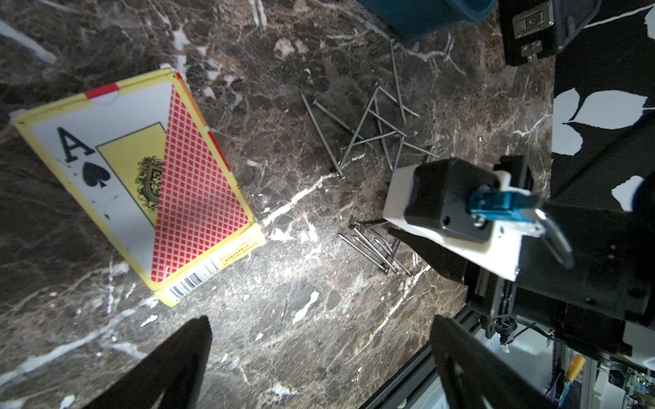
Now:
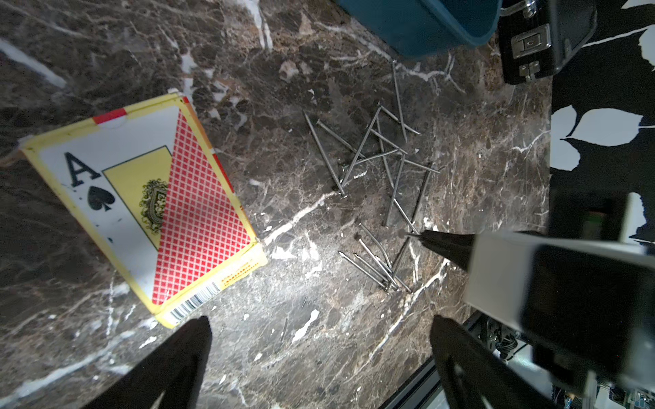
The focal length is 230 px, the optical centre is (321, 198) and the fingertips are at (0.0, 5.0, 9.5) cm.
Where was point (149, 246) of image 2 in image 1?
[147, 224]
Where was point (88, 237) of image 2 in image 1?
[85, 215]
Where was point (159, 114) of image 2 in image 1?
[152, 89]
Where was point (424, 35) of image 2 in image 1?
[422, 11]
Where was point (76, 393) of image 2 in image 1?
[80, 369]
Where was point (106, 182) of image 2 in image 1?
[100, 158]
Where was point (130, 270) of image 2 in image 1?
[128, 247]
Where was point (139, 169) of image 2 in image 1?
[133, 145]
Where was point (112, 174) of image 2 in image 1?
[106, 150]
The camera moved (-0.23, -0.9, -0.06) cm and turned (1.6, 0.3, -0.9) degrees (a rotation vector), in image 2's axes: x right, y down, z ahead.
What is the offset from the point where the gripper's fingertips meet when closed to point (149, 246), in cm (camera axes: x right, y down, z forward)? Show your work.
In image 1: (147, 224)
Lens distortion: small
With the camera's turn undone = (147, 224) rotated by (-1.6, -0.3, 0.9) degrees = (144, 228)
Shift in y = 228 - 246 = -18 px
Pixels from centre = 228 - 198 = 30 px
Depth = (focal length × move down - pixels from centre × move ahead) / shift = (230 × (-0.9) - 30 × (-0.06)) / (-18) = (-207 - (-1.8)) / (-18) = -205.2 / (-18) = 11.4 cm
Right of the camera ≈ -8.5 cm
Down from the camera ≈ 2.2 cm
Offset = (right, down, depth) - fingertips = (-8.5, 2.2, 11.4) - (0.0, 5.0, 9.5) = (-8.5, -2.8, 1.9) cm
Between the fingers? no
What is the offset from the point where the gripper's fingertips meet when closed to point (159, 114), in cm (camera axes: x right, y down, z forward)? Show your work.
In image 1: (152, 89)
Lens distortion: small
With the camera's turn undone = (152, 89) rotated by (-1.6, -0.3, 0.9) degrees = (154, 94)
Shift in y = 94 - 114 = -20 px
Pixels from centre = 94 - 198 = -104 px
Depth = (focal length × move down - pixels from centre × move ahead) / shift = (230 × (-0.9) - (-104) × (-0.06)) / (-20) = (-207 - 6.24) / (-20) = -213.24 / (-20) = 10.7 cm
Right of the camera ≈ -7.6 cm
Down from the camera ≈ -3.7 cm
Offset = (right, down, depth) - fingertips = (-7.6, -3.7, 10.7) - (0.0, 5.0, 9.5) = (-7.6, -8.7, 1.2) cm
Between the fingers? no
